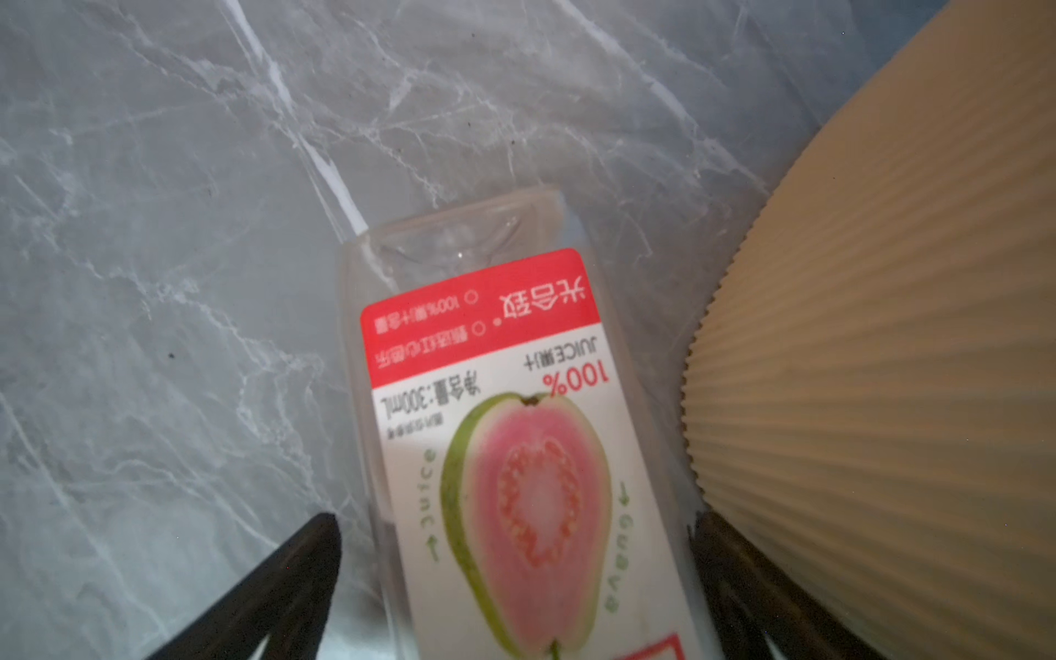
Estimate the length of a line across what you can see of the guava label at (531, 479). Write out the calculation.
Physical size ≈ 5.0 cm
Opposite edges: (394, 518), (639, 450)
Size in the image = √((639 - 394)² + (518 - 450)²) = 254 px
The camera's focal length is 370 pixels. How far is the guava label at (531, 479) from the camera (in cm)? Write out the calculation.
Depth = focal length × physical size / size in the image = 370 × 5.0 / 254 = 7.3 cm
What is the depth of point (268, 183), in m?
0.135
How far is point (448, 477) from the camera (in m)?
0.074
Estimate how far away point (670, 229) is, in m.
0.137
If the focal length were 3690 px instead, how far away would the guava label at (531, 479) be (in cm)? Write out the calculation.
Depth = focal length × physical size / size in the image = 3690 × 5.0 / 254 = 72.6 cm
